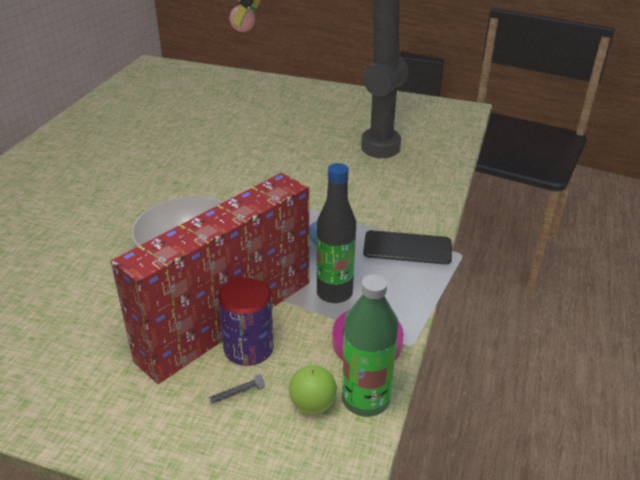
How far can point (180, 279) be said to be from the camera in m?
0.88

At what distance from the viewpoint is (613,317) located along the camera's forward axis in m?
2.37

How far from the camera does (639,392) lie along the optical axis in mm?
2097

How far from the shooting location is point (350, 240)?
3.323 feet

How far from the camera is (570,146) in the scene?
2399mm

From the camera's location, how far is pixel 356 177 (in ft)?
4.54

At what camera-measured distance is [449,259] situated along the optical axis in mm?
1157

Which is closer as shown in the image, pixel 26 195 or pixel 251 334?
pixel 251 334

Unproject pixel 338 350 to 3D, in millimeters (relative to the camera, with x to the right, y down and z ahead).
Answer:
(27, 159, 977)

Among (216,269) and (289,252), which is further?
(289,252)

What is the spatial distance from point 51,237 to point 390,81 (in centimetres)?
70.3

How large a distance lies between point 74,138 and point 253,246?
743 mm

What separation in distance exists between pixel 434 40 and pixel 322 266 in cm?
243.9

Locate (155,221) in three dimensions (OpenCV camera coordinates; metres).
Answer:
(-0.289, -0.033, 1.191)

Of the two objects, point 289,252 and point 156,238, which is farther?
point 289,252

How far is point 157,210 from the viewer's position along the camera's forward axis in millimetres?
1194

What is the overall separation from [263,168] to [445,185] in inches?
14.78
